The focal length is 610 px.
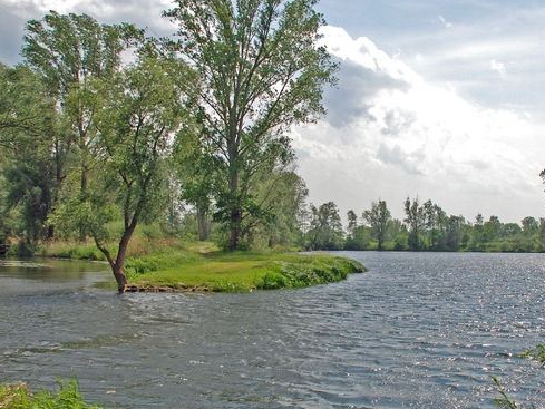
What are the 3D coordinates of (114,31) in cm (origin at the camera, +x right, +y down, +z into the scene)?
(-1596, -1737, 6122)

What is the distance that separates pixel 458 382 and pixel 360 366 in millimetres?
2578

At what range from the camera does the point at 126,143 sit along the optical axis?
103 feet

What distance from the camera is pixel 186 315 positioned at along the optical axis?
924 inches

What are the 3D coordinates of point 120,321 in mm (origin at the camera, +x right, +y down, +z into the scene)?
(-5494, 4241, 21575)

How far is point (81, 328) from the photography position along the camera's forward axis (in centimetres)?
2003

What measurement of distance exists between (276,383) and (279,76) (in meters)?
43.3

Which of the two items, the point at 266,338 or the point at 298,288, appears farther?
the point at 298,288

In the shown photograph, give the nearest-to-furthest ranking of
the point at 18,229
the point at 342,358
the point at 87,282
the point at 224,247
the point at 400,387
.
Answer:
the point at 400,387
the point at 342,358
the point at 87,282
the point at 224,247
the point at 18,229

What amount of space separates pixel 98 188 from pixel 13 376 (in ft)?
63.8

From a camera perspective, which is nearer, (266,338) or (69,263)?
(266,338)

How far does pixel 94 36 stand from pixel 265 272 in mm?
40072

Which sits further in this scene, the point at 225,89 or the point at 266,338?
the point at 225,89

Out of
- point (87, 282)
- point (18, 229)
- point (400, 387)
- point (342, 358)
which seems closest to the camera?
point (400, 387)

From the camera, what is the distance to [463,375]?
14.9 metres

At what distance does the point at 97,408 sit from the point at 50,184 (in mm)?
62356

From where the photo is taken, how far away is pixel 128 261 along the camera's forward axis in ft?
135

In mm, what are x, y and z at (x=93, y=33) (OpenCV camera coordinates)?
(-19278, -18269, 65105)

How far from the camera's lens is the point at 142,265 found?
40260 millimetres

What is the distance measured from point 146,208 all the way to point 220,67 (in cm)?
2320

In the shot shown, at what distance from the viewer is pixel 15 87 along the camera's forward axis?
43549mm

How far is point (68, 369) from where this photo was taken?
46.2 feet

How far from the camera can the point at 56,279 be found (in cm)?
3853
